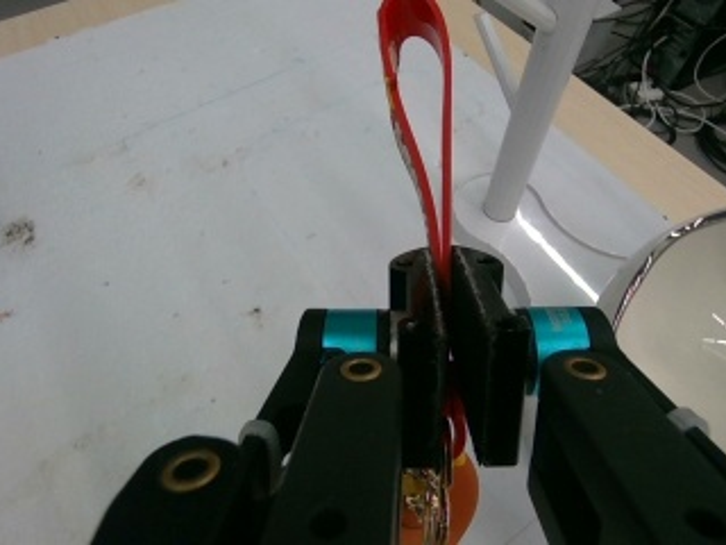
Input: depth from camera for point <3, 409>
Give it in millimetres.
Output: 249 millimetres.
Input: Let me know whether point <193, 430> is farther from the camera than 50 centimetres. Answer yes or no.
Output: No.
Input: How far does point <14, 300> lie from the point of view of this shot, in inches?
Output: 11.1 inches.
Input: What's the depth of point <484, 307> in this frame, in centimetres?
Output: 8.4 centimetres.
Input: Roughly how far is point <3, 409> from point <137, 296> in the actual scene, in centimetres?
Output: 8.0 centimetres.
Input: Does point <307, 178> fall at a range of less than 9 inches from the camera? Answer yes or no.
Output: No.
